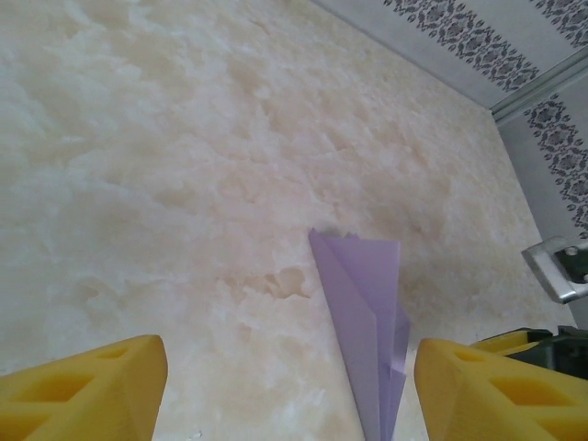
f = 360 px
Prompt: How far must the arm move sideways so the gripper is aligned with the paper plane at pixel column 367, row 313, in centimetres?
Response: 6.0 cm to the right.

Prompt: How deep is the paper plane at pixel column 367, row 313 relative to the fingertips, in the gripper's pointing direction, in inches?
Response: 6.0 in.

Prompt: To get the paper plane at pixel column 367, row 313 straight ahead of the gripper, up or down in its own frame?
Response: Down.

